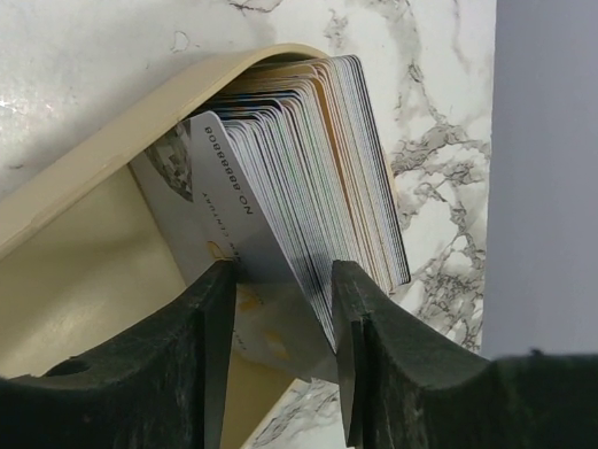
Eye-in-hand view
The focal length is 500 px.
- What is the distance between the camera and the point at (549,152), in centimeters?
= 33.2
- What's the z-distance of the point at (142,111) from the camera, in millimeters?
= 149
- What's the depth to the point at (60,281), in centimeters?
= 15.7
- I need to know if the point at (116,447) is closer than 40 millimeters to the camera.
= no
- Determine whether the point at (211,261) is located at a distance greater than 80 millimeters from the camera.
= yes
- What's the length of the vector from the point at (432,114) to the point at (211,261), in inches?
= 6.8
